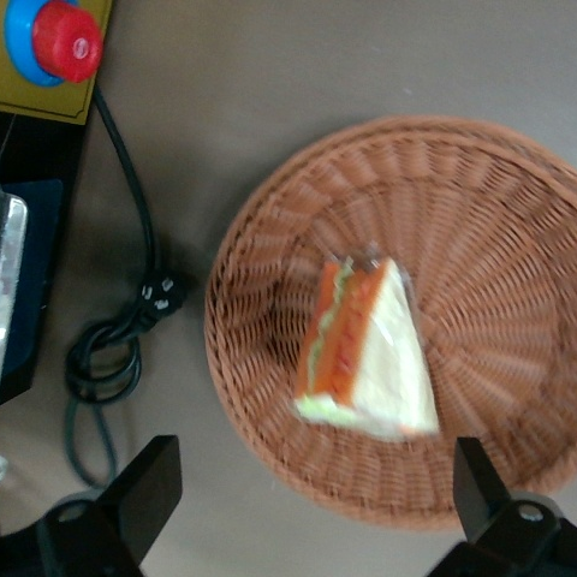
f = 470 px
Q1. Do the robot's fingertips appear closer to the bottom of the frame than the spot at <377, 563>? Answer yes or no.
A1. No.

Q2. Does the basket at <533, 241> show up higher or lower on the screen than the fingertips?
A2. Higher.

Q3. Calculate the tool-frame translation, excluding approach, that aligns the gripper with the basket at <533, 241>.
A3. Right: 0.140 m / up: 0.062 m.

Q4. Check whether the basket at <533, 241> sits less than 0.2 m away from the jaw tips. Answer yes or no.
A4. No.

